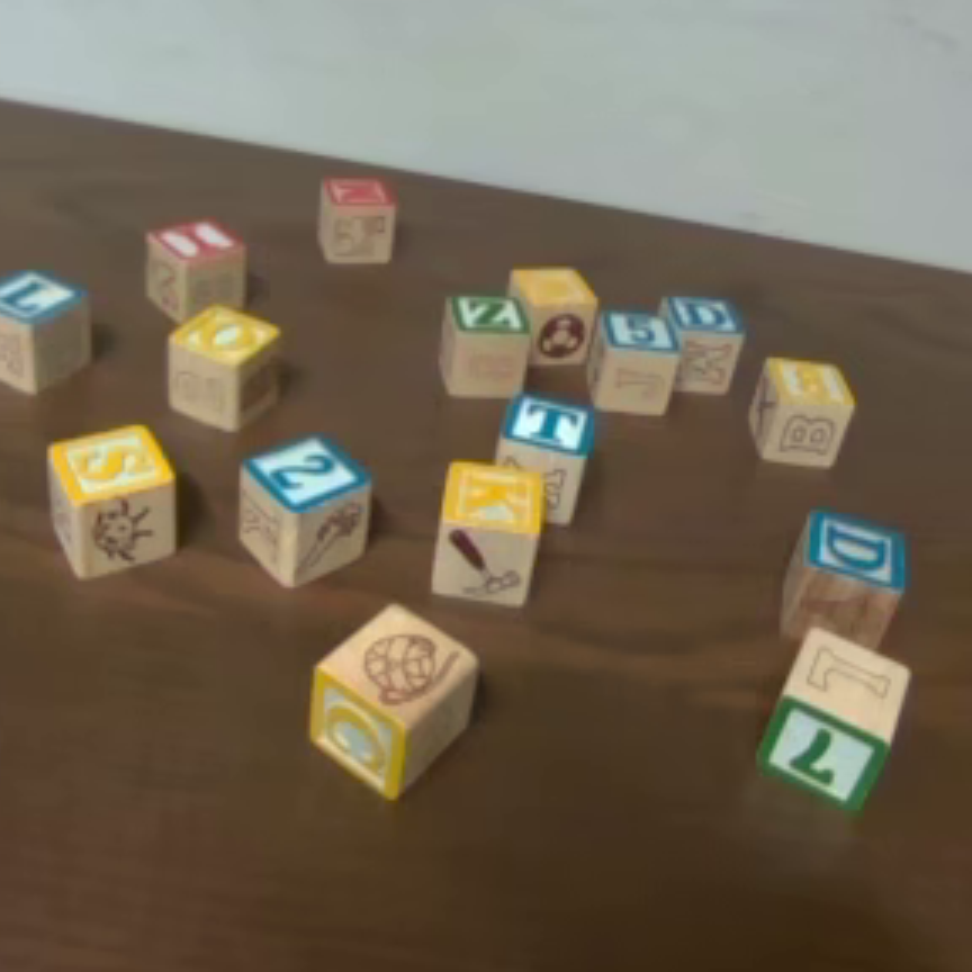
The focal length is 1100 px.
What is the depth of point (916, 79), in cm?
57.6
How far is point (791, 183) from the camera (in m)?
0.611
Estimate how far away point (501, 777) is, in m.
0.289
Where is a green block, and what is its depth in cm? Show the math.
Pixel: (821, 754)
Edge pixels: (770, 730), (874, 779)
Size in the image = √((874 − 770)² + (779 − 730)²) = 115 px
Actual size ≈ 2.9 cm
Distance from the camera = focal length × actual size / size in the image = 1100 × 2.9 / 115 = 27.7 cm
